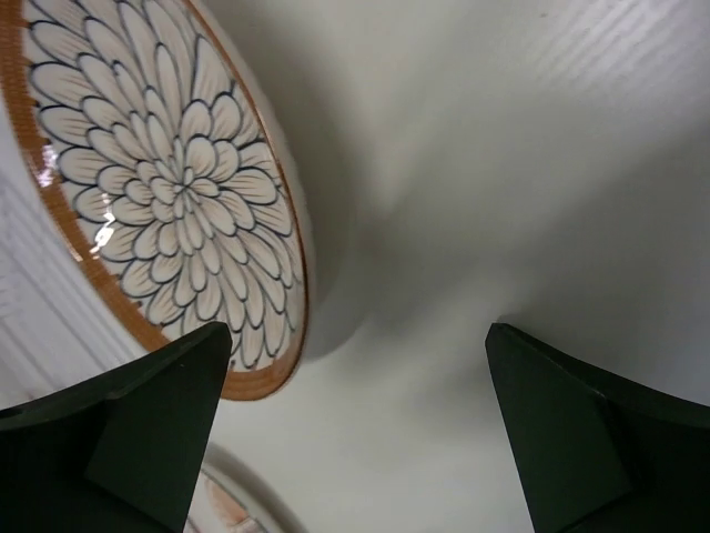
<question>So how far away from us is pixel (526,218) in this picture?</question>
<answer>~4.9 in.</answer>
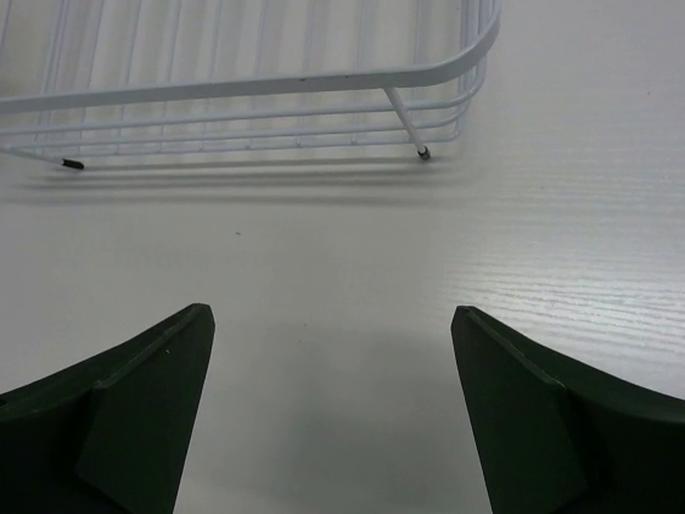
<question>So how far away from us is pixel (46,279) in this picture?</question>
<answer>~12.1 in.</answer>
